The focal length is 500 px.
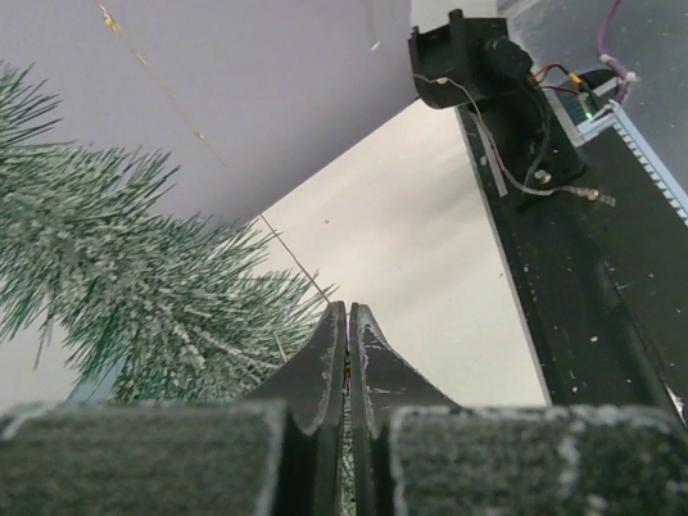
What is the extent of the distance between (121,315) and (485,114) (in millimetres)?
394

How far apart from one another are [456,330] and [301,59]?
1.740 ft

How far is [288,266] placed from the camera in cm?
71.2

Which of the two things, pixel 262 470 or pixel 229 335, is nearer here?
pixel 262 470

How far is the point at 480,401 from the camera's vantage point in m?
0.381

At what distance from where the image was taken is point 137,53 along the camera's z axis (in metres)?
0.780

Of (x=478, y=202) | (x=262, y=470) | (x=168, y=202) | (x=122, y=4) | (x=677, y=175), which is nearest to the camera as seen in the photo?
(x=262, y=470)

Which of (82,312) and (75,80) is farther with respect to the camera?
(75,80)

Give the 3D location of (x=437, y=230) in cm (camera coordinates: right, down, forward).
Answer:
(10.0, -3.0, 53.7)

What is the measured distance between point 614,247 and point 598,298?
4.4 cm

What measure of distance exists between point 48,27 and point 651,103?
81.5 cm

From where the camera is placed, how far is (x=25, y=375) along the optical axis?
795 mm

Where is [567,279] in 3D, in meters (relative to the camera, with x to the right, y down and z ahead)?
(0.175, 0.016, 0.386)

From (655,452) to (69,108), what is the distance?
988 millimetres

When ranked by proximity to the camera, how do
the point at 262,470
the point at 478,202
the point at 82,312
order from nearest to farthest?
the point at 262,470
the point at 82,312
the point at 478,202

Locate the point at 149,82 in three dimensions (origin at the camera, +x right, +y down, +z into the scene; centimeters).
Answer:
(-31.5, -28.4, 81.4)

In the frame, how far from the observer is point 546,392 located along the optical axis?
349 millimetres

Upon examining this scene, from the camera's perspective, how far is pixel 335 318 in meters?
0.128

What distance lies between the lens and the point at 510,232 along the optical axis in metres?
0.459

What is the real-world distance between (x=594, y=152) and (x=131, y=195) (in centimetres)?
39.3

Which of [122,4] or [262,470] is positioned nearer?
[262,470]

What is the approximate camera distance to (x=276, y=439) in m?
0.034

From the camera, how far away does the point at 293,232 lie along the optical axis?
76.2 cm
